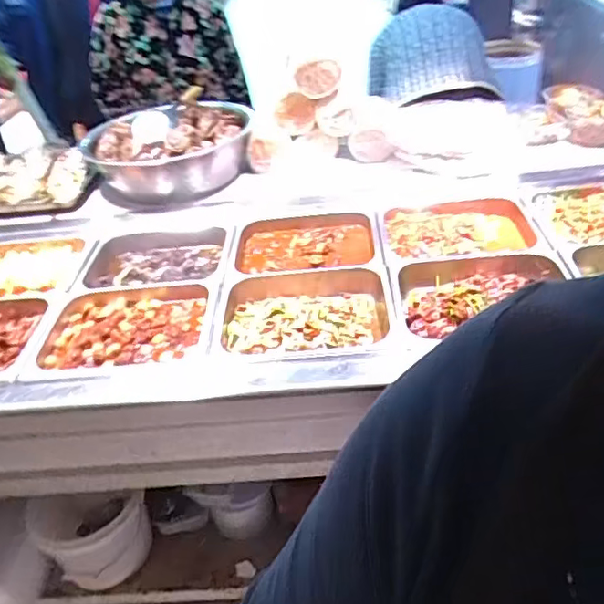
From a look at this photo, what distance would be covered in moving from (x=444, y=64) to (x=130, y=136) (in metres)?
1.04

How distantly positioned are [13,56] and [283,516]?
1620mm

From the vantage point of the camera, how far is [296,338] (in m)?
1.05

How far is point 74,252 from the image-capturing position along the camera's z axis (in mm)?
1407

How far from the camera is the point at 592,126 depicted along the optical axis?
1419mm

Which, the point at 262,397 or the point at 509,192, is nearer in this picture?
the point at 262,397

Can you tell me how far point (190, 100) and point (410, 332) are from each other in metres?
0.98

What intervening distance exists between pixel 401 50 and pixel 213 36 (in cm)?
64.5

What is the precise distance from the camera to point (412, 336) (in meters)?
1.01

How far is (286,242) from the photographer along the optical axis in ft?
4.49

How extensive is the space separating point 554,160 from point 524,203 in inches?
10.92

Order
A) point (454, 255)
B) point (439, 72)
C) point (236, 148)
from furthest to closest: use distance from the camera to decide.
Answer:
1. point (439, 72)
2. point (236, 148)
3. point (454, 255)

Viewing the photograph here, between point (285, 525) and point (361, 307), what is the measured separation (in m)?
0.54

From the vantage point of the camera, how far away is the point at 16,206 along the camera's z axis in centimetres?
146.9

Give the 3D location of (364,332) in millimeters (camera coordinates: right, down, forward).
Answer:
(116, 57, 1089)

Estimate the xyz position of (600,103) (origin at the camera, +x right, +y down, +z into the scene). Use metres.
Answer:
(0.748, -0.496, 1.465)

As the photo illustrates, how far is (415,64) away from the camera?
1.90m

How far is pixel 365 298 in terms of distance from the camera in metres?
1.17

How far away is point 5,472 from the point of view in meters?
1.04

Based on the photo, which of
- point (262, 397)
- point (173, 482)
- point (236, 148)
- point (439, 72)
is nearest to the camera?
point (262, 397)

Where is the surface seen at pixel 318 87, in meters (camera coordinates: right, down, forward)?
(0.041, -0.528, 1.439)

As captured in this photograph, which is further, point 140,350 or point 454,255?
point 454,255

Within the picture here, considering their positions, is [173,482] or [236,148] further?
[236,148]
